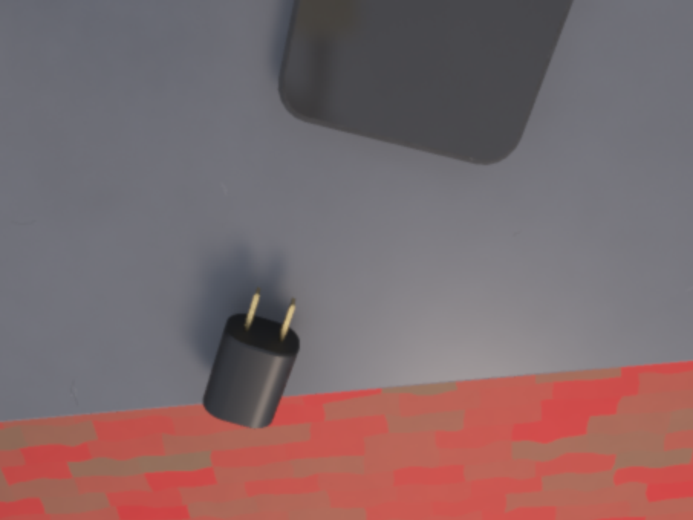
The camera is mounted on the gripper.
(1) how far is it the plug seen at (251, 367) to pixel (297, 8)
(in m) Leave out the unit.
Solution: 0.114
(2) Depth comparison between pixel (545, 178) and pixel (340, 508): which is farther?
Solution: pixel (340, 508)
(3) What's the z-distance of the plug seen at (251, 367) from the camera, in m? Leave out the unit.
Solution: 0.198
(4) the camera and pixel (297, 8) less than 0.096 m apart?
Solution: no
